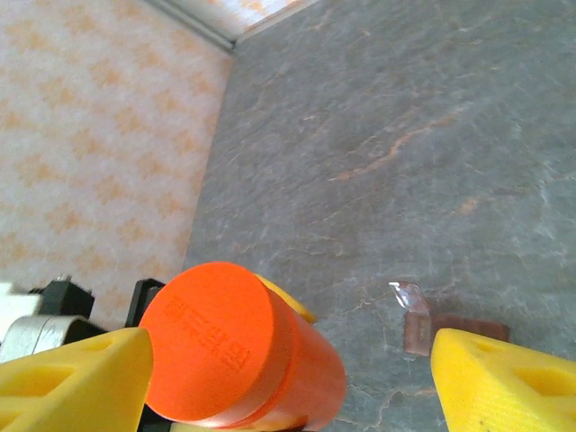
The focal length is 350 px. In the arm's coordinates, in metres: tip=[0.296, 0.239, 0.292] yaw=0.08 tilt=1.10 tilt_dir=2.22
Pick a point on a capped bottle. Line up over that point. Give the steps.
Capped bottle: at (235, 353)
Where the gripper would land: (551, 351)
Gap right in the picture ≈ -0.022 m
Gap up in the picture ≈ -0.002 m
Picture right, in the arm's axes = (cos(yaw), sin(yaw)) = (cos(0.08), sin(0.08)) = (0.997, 0.080)
Picture up, in the arm's axes = (-sin(yaw), cos(yaw)) = (-0.080, 0.997)
Move = gap right * picture right + gap up * picture up = -0.022 * (0.997, 0.080) + (-0.002) * (-0.080, 0.997) = (-0.022, -0.004) m
Target = tip + move = (0.296, 0.239) + (-0.022, -0.004) = (0.274, 0.235) m
Distance to move = sqrt((-0.022)^2 + (-0.004)^2) = 0.022 m
Lined up to begin with (within 0.02 m)? 0.022 >= 0.02, so no
